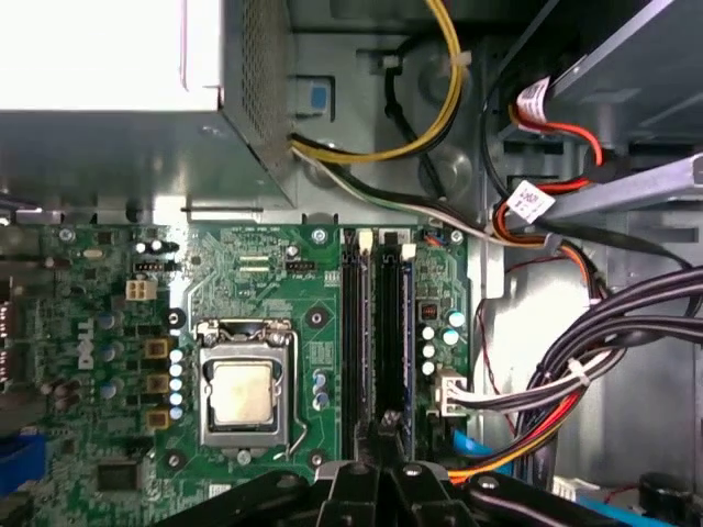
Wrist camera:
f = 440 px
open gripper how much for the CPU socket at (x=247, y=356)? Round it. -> 5 cm
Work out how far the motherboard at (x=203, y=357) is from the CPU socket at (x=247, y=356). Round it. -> 2 cm
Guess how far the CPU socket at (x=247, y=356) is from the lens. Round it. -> 22 cm
